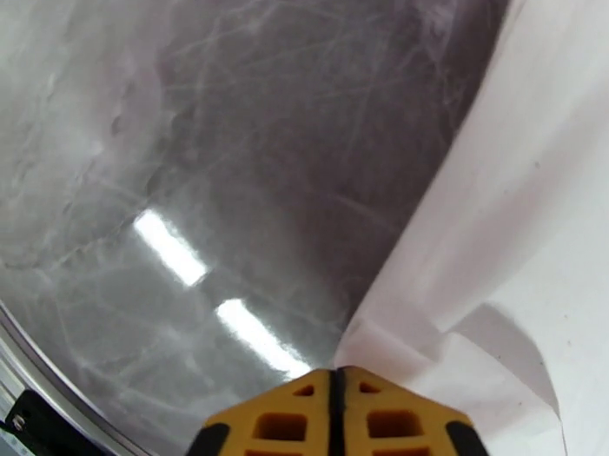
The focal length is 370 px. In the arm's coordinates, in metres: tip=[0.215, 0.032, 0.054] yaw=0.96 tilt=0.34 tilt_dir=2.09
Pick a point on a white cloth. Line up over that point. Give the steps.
White cloth: at (529, 302)
Where the gripper would land: (323, 301)
Gap right in the image ~ 0.100 m
Gap up in the image ~ -0.012 m
Image right, in the arm's axes = (cos(yaw), sin(yaw)) = (cos(0.96), sin(0.96)) = (0.574, 0.819)
Image up, in the arm's axes = (-sin(yaw), cos(yaw)) = (-0.819, 0.574)
Move = gap right * image right + gap up * image up = 0.100 * (0.574, 0.819) + (-0.012) * (-0.819, 0.574) = (0.067, 0.075) m
Goal = tip + move = (0.215, 0.032) + (0.067, 0.075) = (0.282, 0.107) m
Length of the move = sqrt(0.067**2 + 0.075**2) = 0.101 m
Lined up before moving (within 0.02 m)? 0.101 >= 0.02, so no
